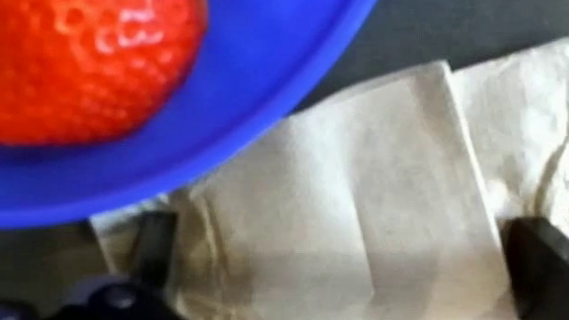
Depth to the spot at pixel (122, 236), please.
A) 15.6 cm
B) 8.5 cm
A) 15.6 cm
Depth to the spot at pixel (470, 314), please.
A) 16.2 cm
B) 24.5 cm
A) 16.2 cm
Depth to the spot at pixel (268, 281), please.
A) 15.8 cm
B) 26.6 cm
A) 15.8 cm
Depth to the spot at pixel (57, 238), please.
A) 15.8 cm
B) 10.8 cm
A) 15.8 cm
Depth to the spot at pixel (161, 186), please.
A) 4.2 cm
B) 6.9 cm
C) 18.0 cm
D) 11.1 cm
D) 11.1 cm
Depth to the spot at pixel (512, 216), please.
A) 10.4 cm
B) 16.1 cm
B) 16.1 cm
